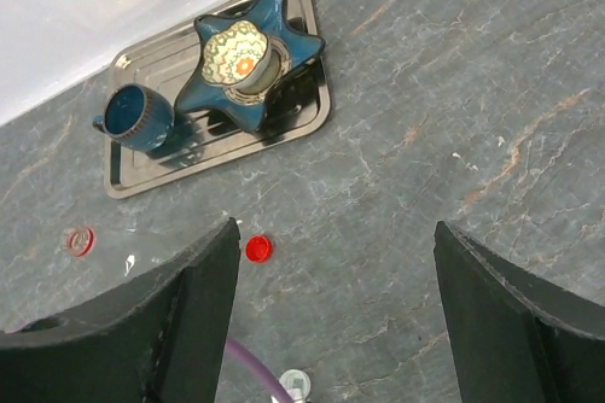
Before grasping the red cap at (260, 247), does the gripper need to go left? Answer yes or no.
yes
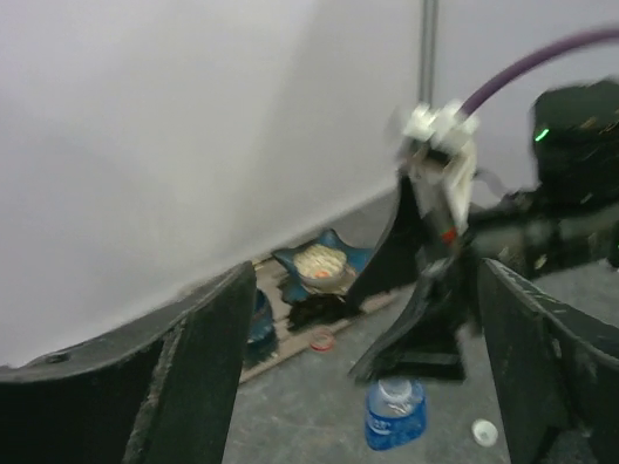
Before grasping the blue-labelled bottle at (396, 404), does the gripper need to go left? Answer yes or no.
no
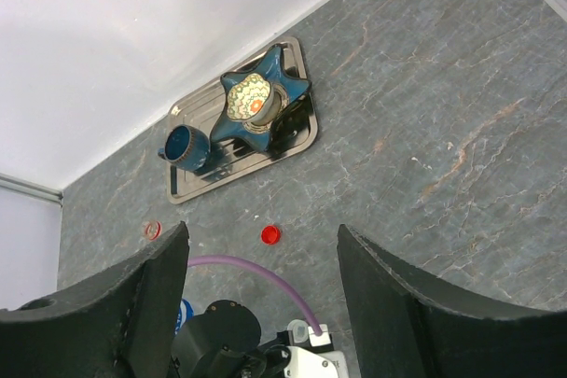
Before grasping the red cap at (271, 233), does the gripper need to go left? Answer yes or no.
no
